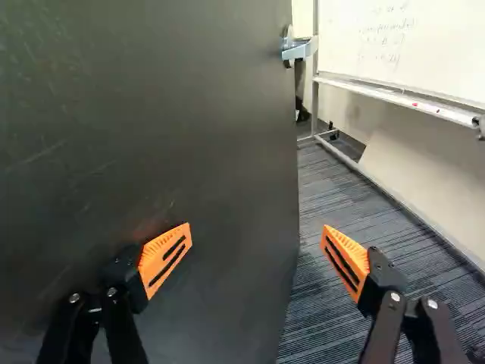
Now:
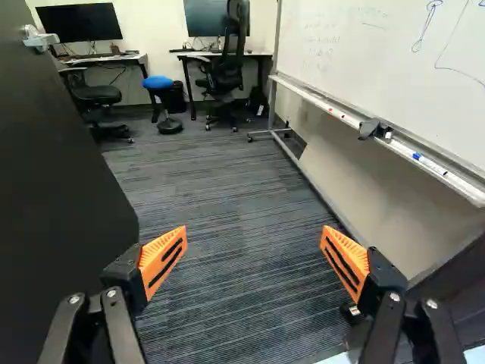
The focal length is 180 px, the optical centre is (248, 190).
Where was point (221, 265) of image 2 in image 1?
[302, 304]
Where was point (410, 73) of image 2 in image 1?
out of view
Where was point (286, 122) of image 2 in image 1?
[329, 123]
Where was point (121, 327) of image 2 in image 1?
on the gripper
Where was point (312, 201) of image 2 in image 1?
[390, 212]
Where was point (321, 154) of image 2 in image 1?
[393, 156]
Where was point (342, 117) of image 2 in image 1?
[438, 113]
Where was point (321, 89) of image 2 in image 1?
[393, 82]
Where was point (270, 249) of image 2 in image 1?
hidden
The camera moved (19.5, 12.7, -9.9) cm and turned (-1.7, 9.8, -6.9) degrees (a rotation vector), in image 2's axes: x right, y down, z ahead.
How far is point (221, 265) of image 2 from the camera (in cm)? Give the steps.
Same point in image 1: (302, 304)
Lens distortion: small
Corrected for the turn = (302, 304) rotated by (1.7, -9.8, 6.9) degrees = (256, 297)
Shift in x = 256 - 221 = 35 px
Pixels from centre = 256 - 248 = 8 px
Depth = (focal length * move right - pixels from centre * move ahead) / shift = (180 * 19.5 - 8 * (-9.9)) / 35 = (3510 - (-79.2)) / 35 = 3589.2 / 35 = 102.5 cm
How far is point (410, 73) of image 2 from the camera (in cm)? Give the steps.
Same point in image 1: out of view, so can't triangulate
Depth ≈ 64.2 cm
